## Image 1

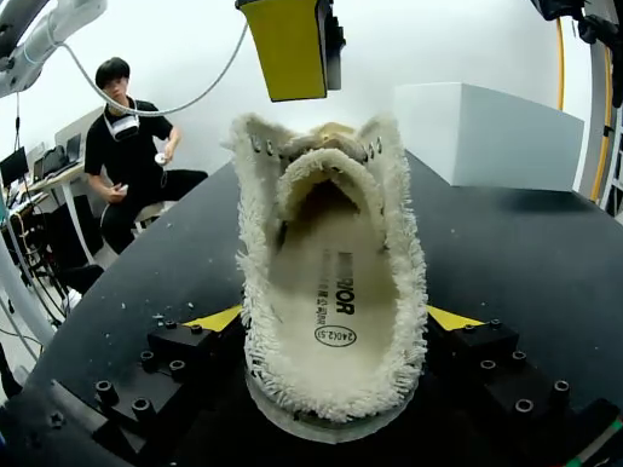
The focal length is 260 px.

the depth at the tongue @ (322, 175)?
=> 13.2 cm or so.
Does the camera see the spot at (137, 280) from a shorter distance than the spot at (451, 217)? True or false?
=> true
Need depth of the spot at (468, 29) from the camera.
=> Estimated at 97.9 cm.
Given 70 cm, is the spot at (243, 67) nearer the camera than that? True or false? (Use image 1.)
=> false
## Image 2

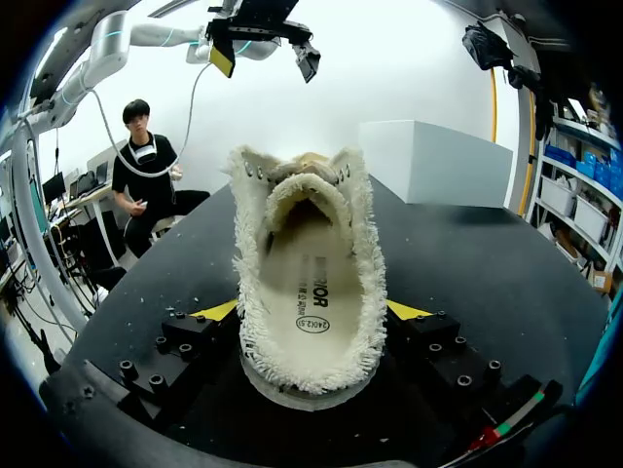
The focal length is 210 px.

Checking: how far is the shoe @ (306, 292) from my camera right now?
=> 11.4 cm.
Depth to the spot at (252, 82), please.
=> I'd say 121.5 cm.
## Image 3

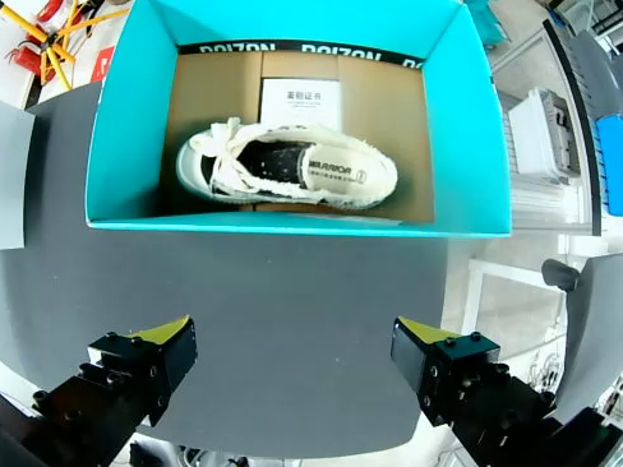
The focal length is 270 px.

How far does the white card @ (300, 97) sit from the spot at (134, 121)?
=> Straight line: 22.3 cm.
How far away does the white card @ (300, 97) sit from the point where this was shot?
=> The depth is 34.3 cm.
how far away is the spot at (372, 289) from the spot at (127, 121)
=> That's roughly 37.2 cm.
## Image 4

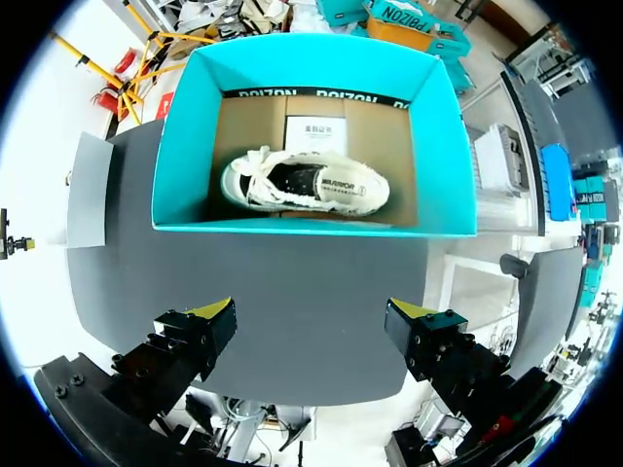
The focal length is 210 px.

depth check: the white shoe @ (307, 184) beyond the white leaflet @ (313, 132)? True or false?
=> false
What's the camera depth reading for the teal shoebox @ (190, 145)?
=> Roughly 25.9 cm.
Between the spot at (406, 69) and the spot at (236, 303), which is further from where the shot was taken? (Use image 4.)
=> The spot at (236, 303) is further away.
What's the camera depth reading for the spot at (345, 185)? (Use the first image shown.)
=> Estimated at 13.8 cm.
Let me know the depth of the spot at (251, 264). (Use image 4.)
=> Depth: 34.9 cm.
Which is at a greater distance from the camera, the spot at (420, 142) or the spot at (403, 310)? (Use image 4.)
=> The spot at (420, 142), I'd say.
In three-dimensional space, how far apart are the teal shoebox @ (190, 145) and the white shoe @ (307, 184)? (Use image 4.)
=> My estimate is 19.6 cm.
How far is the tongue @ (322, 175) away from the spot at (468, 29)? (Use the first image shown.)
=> Best guess: 178.1 cm.
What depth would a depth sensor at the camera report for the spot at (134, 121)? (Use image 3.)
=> The depth is 24.5 cm.
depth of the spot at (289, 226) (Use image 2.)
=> 15.2 cm or so.
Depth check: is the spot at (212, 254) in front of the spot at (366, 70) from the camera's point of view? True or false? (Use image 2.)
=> true
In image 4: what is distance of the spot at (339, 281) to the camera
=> The depth is 35.1 cm.
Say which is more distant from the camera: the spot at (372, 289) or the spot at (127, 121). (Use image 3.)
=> I'd go with the spot at (372, 289).
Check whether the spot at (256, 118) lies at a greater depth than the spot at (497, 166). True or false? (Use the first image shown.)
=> false
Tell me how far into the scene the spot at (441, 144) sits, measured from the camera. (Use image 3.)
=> About 32.7 cm from the camera.
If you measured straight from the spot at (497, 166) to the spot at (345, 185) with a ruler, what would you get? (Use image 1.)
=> Best guess: 28.8 cm.
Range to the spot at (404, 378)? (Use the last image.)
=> Close to 36.7 cm.
